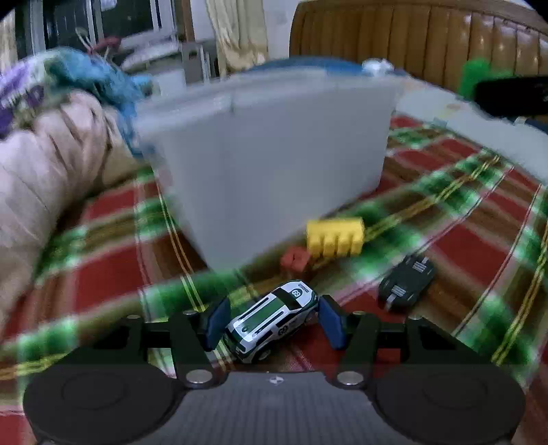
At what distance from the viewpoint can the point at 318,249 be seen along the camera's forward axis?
8.36 inches

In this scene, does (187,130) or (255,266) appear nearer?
(187,130)

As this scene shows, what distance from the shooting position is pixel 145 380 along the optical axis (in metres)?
0.052

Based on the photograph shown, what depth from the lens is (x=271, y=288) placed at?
20.0 cm

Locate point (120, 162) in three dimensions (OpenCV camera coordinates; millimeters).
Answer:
(-269, -142, 375)

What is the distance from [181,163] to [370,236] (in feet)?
0.590

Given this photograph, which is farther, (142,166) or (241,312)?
(142,166)

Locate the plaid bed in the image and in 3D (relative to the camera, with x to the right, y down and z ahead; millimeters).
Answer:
(462,246), at (195, 4, 211)

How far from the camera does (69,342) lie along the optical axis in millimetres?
159

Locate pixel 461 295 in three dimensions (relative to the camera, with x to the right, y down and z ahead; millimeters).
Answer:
(158, 44, 168)

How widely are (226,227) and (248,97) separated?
3.81 inches

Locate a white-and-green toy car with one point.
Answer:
(271,322)

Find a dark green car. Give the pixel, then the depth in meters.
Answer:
[406,283], 0.173 meters

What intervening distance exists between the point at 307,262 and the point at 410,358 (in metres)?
0.134

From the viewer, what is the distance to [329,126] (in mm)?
190

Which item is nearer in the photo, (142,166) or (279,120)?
(279,120)

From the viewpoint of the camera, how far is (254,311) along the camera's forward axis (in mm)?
151

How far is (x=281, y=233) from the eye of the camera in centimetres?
23.3

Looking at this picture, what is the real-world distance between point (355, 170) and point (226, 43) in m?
1.859

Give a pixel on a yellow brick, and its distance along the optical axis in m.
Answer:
[335, 238], 0.210 m

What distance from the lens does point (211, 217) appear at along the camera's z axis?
179 mm
